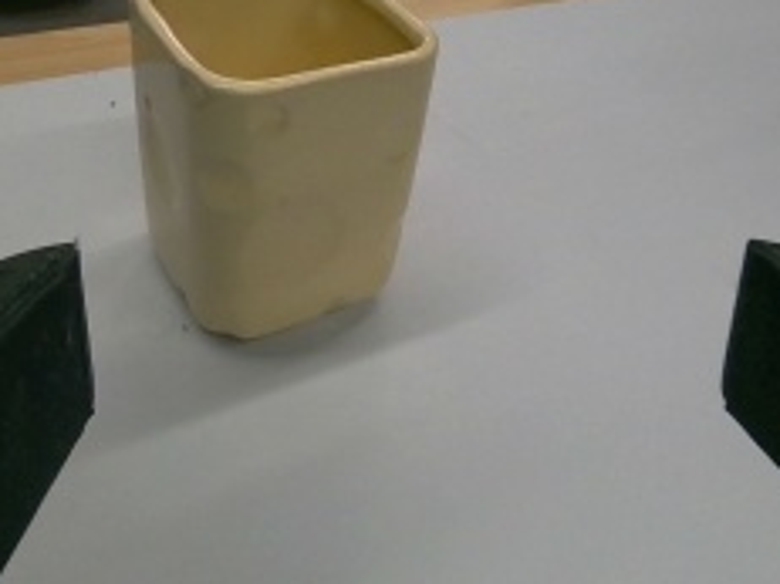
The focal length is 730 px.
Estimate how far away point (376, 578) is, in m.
0.206
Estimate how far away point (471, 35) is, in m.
0.485
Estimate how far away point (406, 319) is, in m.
0.284
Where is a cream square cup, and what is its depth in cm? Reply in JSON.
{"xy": [285, 55], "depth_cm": 28.3}
